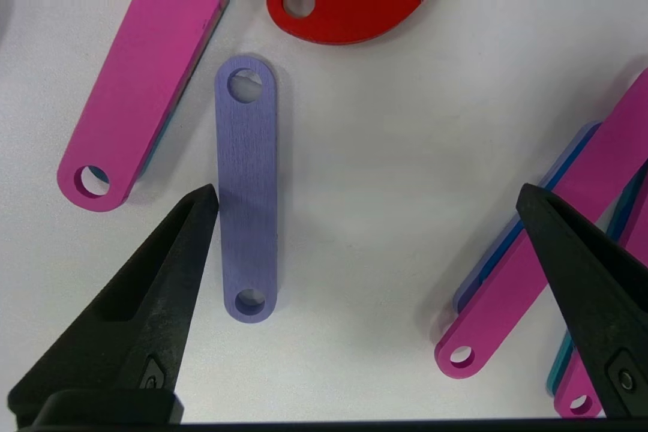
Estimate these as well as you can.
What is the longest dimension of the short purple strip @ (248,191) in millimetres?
89
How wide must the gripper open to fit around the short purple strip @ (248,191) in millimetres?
19
